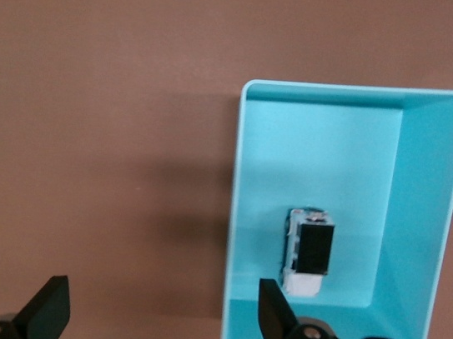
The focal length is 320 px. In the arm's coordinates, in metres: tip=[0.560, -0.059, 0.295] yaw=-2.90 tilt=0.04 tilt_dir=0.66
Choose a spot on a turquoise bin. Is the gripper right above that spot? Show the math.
Turquoise bin: at (363, 153)
Going straight down, the gripper lands at: (187, 183)
Offset right in the picture ≈ 0.247 m
Offset up in the picture ≈ 0.039 m
Picture right, in the arm's axes = (cos(yaw), sin(yaw)) = (cos(-2.90), sin(-2.90)) = (-0.971, -0.239)
Picture up, in the arm's axes = (-sin(yaw), cos(yaw)) = (0.239, -0.971)
Move = offset right * picture right + offset up * picture up = 0.247 * (-0.971, -0.239) + 0.039 * (0.239, -0.971) = (-0.231, -0.097) m
New position = tip + move = (0.560, -0.059) + (-0.231, -0.097) = (0.329, -0.156) m
Length of the move = sqrt((-0.231)^2 + (-0.097)^2) = 0.251 m
Lined up (within 0.02 m)? 0.251 >= 0.02, so no
